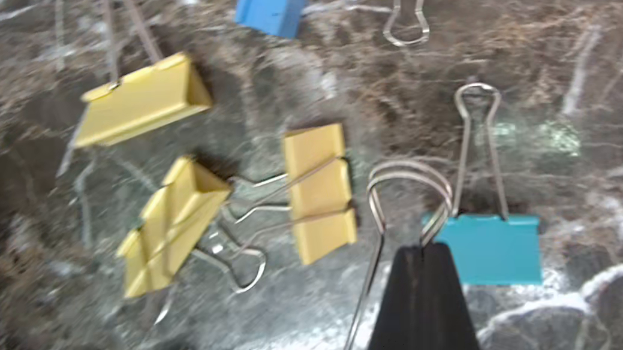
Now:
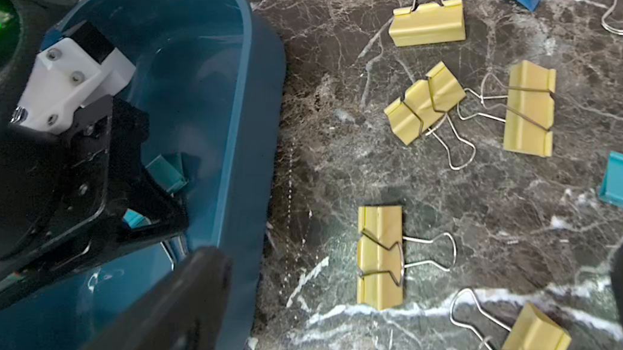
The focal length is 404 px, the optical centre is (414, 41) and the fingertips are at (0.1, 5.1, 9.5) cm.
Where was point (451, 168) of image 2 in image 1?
[239, 291]
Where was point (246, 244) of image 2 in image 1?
out of view
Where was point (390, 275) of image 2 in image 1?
out of view
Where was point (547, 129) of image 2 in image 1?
[344, 209]
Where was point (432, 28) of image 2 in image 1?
[144, 120]
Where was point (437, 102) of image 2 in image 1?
[188, 221]
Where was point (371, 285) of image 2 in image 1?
out of view
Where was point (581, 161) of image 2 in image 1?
[395, 227]
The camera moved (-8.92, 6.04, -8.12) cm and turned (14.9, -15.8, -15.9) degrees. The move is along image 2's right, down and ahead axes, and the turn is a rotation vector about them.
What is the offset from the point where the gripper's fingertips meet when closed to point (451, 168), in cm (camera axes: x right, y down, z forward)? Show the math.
Same point in image 1: (239, 291)
Lens distortion: small
With the camera's turn undone = (239, 291) rotated by (-14.9, 15.8, 15.9) degrees = (258, 373)
Disparity in y = 373 - 168 = 205 px
Pixels from centre = 373 - 41 = 332 px
Depth = (focal length * move down - pixels from centre * move ahead) / disparity = (404 * 6.04 - 332 * (-8.12)) / 205 = (2440.16 - (-2695.84)) / 205 = 5136 / 205 = 25.1 cm
Right of the camera: about 2.3 cm
Down from the camera: about 7.4 cm
From the fingertips = (right, down, depth) - fingertips = (2.3, 7.4, 25.1) - (0.1, 5.1, 9.5) = (2.2, 2.3, 15.6) cm
Between the fingers? no
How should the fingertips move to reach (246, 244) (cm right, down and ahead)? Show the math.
Same point in image 1: out of view, so can't triangulate
Depth by eye: about 23.8 cm
Right of the camera: about -9.9 cm
Down from the camera: about 11.2 cm
From the fingertips = (right, down, depth) - fingertips = (-9.9, 11.2, 23.8) - (0.1, 5.1, 9.5) = (-10.0, 6.1, 14.3) cm
Between the fingers? no
